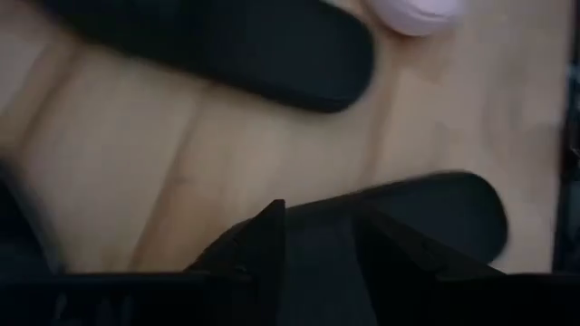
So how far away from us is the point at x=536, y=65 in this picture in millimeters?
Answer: Close to 315mm.
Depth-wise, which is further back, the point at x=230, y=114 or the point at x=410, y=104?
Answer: The point at x=410, y=104 is further.
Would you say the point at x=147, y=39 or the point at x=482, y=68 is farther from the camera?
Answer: Farther: the point at x=482, y=68
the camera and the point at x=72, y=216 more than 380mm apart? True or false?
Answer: false
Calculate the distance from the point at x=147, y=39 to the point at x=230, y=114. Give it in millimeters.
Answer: Straight line: 67mm.
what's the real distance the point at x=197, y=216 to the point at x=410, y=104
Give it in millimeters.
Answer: I'd say 195mm.
